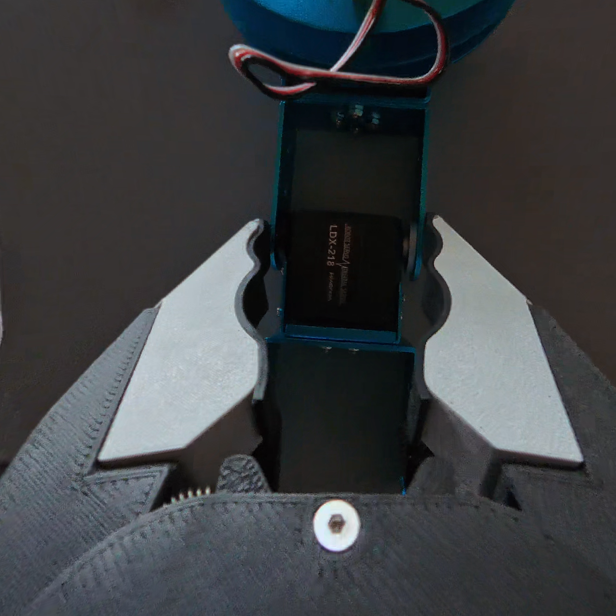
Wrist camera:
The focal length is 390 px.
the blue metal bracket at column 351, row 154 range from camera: 0.159 m.
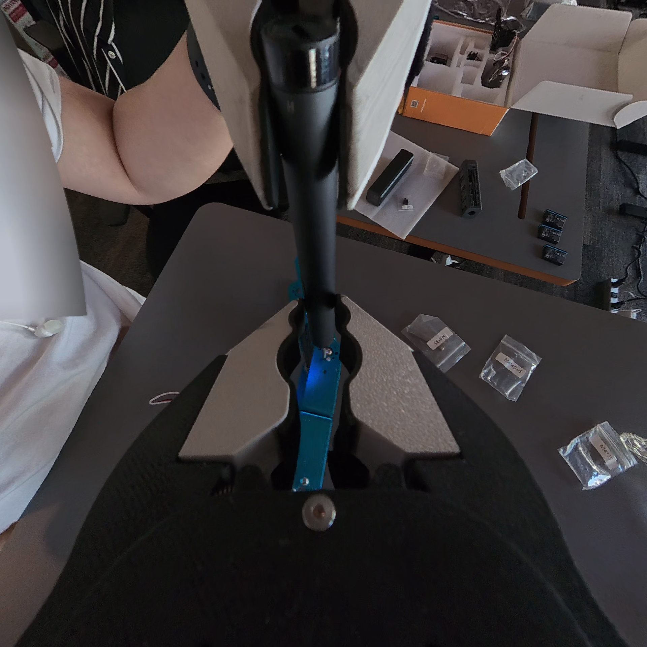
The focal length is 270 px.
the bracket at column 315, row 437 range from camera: 0.179 m.
